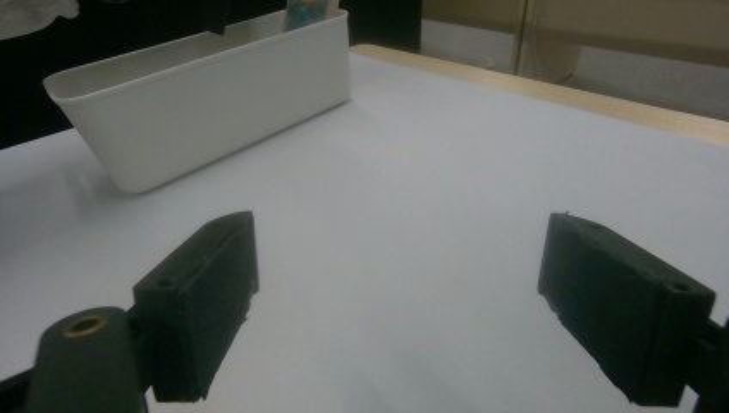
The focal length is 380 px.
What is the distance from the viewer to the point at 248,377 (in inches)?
7.61

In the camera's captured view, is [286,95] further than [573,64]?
No

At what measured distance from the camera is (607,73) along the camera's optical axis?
211.1 cm

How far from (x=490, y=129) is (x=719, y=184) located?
0.17 metres

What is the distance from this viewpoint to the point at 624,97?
6.111 feet

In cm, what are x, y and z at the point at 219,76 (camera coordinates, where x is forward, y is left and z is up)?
(33.0, 12.8, 11.5)

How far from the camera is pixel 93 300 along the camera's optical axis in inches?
9.59

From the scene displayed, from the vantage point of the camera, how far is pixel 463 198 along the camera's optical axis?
287 millimetres

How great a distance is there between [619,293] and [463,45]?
3020mm

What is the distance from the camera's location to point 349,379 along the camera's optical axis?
18.8 centimetres

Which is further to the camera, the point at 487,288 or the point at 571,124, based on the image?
the point at 571,124

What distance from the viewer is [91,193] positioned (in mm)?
344

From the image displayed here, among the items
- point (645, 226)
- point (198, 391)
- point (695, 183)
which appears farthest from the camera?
point (695, 183)

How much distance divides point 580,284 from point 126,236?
0.31 metres

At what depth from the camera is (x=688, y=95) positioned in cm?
181.6

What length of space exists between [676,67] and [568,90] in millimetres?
2258

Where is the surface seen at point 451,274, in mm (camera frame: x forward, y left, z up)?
(232, -54, -42)

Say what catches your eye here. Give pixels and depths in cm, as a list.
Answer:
- bin [207, 104]: 33.2 cm
